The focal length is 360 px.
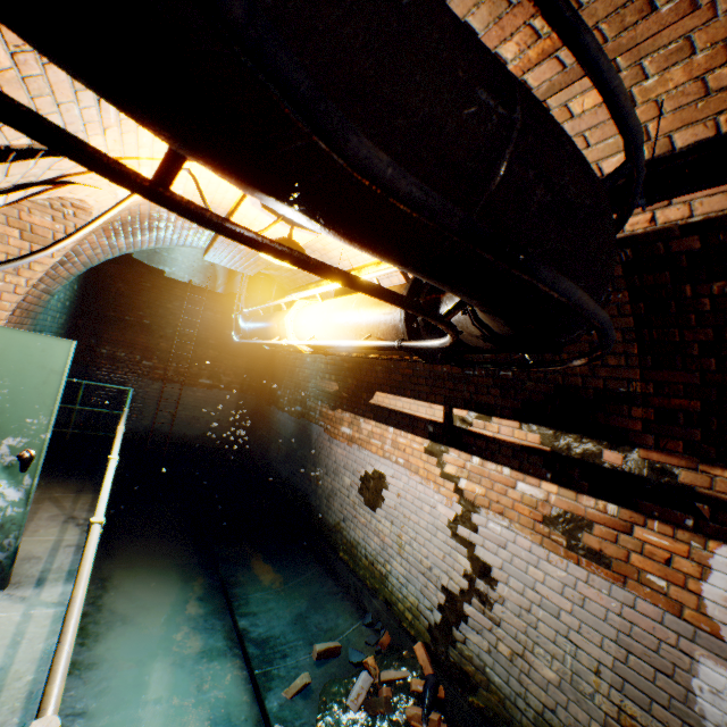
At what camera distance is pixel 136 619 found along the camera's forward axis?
432 centimetres

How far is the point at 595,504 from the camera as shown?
2.74 m

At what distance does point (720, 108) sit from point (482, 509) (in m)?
3.26

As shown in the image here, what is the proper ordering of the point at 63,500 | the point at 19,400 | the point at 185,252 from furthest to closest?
the point at 185,252, the point at 63,500, the point at 19,400

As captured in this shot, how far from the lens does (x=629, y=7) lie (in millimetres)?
1259

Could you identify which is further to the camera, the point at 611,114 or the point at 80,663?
the point at 80,663

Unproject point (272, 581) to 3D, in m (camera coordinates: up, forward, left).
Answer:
(-3.22, 5.38, 1.35)

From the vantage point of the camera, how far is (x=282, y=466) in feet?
26.7

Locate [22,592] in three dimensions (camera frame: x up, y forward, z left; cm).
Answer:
(-190, 302, 284)

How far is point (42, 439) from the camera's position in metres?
3.06

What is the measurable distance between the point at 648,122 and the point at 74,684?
597 cm

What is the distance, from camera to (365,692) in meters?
3.56

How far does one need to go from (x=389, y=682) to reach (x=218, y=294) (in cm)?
937

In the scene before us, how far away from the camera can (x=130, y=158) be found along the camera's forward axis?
2615mm

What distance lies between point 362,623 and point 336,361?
3811 mm

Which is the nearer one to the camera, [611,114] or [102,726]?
[611,114]

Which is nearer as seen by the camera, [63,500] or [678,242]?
[678,242]

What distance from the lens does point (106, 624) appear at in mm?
4148

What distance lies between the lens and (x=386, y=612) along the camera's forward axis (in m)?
4.33

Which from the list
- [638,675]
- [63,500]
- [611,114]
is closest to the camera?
[611,114]

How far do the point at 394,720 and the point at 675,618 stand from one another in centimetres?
255

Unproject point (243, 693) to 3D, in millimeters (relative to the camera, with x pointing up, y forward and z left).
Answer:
(-3328, 3666, 1209)

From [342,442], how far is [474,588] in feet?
10.3
